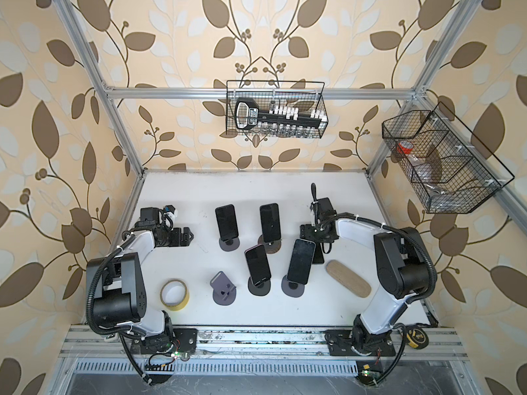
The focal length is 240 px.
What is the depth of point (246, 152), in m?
1.174
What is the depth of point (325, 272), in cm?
89.8
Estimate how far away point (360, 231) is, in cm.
60.8
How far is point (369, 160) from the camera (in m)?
1.202
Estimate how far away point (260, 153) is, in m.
1.181
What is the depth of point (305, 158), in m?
1.207
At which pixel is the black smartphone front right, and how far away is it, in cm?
(302, 257), 80.9 cm
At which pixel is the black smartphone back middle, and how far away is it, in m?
(269, 212), 0.882 m
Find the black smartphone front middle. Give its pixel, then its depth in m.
(258, 262), 0.768 m
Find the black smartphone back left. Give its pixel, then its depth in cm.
(227, 214), 87.5 cm
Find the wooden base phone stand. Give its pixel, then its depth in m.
(270, 247), 0.964 m
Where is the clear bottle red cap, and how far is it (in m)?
(422, 167), 0.713 m
